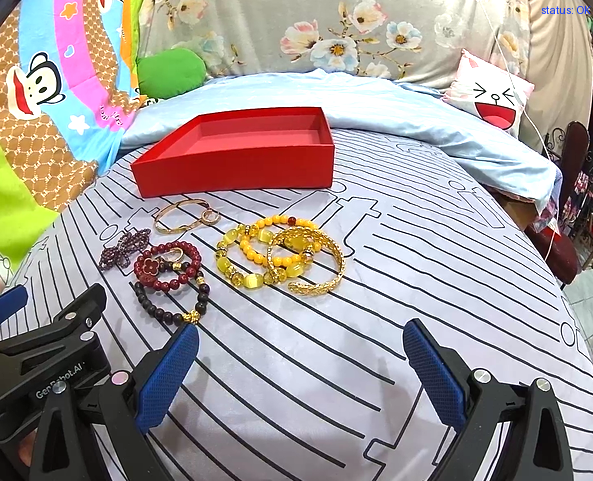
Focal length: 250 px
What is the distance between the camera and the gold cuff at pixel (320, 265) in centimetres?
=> 19.1 centimetres
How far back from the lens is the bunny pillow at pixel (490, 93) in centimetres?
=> 67.8 centimetres
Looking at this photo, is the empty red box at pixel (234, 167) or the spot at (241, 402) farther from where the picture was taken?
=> The empty red box at pixel (234, 167)
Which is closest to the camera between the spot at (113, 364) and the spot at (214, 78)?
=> The spot at (113, 364)
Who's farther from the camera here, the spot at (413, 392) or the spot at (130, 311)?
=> The spot at (130, 311)
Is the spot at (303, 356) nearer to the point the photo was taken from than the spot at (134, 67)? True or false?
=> True
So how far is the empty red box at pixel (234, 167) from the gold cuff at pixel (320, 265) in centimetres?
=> 14.5 centimetres
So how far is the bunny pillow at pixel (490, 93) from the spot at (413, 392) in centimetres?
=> 115.7 centimetres
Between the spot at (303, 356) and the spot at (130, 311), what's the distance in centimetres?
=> 13.3 centimetres
